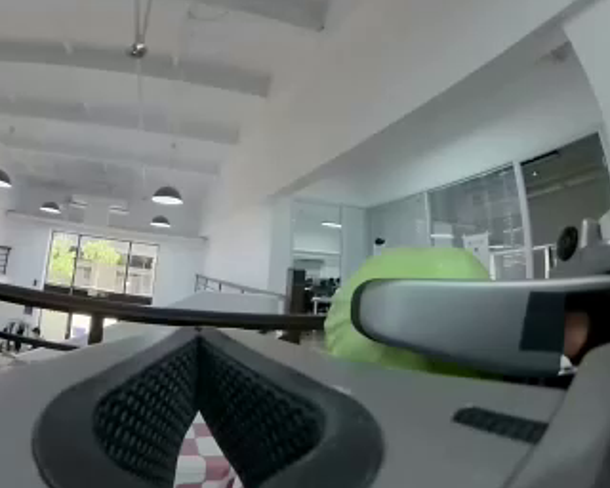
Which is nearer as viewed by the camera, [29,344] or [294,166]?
[29,344]

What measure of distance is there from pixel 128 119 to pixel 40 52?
176.2cm

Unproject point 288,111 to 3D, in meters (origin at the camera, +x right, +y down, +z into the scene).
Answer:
(-0.121, -1.519, 3.160)

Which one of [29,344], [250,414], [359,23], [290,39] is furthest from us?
[290,39]

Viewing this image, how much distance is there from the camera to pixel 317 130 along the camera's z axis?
2658 millimetres

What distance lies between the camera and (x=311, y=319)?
1.47 metres

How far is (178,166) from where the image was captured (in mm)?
5111

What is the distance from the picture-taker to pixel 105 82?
2789 millimetres

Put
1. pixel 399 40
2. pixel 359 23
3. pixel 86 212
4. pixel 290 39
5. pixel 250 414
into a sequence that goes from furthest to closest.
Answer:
pixel 86 212 → pixel 290 39 → pixel 359 23 → pixel 399 40 → pixel 250 414

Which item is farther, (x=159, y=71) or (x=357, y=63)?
(x=159, y=71)

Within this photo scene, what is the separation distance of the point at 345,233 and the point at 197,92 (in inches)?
118.50

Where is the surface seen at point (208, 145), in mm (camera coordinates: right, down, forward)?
(-1606, -1704, 4595)

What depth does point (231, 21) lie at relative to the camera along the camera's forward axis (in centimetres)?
225.1

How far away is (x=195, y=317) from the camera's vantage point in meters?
1.19

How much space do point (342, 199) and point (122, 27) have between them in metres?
3.72

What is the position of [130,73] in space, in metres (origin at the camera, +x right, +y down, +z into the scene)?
(-2.032, -2.111, 2.664)

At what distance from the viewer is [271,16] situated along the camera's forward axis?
2.12 metres

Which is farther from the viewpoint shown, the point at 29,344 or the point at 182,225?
the point at 182,225

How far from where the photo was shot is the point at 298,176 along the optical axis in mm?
2988

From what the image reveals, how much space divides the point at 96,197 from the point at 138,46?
5142 mm

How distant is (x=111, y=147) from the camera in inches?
171.05

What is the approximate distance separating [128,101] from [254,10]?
249.6 centimetres

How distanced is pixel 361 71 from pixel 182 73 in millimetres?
2232
